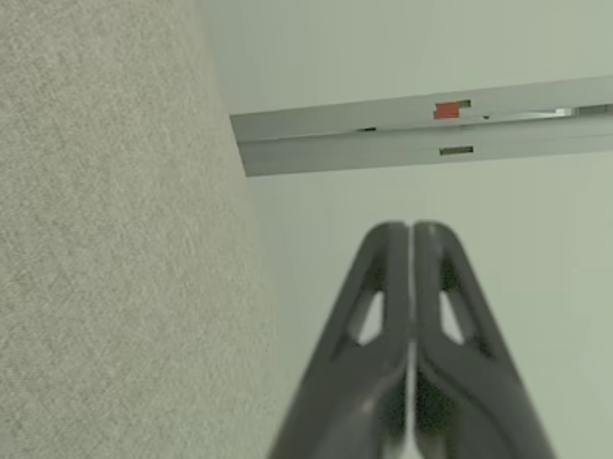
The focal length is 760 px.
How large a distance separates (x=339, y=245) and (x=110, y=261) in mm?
566

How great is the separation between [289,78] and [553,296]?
0.379 m

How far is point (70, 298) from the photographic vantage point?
10.39 inches

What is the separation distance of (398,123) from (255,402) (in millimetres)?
412

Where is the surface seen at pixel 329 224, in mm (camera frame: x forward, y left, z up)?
(840, -26, 6)

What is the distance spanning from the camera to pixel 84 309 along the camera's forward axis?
27.3 centimetres

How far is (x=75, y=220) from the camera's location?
10.65 inches

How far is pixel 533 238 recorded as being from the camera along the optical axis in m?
0.804

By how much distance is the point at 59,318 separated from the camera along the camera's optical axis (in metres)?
0.258

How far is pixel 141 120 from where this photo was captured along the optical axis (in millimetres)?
326

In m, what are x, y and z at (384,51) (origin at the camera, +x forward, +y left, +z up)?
(0.730, -0.075, 0.172)

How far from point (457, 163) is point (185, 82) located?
0.449 m

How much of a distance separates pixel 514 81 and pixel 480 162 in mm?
93

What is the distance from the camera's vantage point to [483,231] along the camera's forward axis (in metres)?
0.808

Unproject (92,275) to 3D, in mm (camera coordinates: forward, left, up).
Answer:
(278, 76, -16)

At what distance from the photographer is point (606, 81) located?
705 mm

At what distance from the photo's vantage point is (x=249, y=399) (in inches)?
16.66
